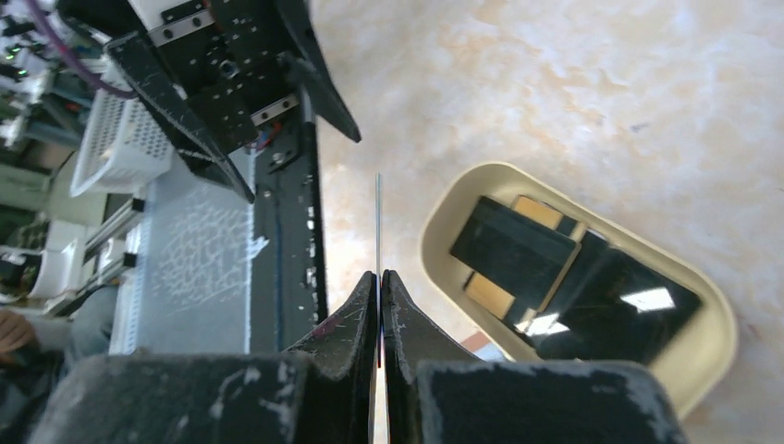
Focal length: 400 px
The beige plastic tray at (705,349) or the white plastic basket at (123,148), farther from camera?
the white plastic basket
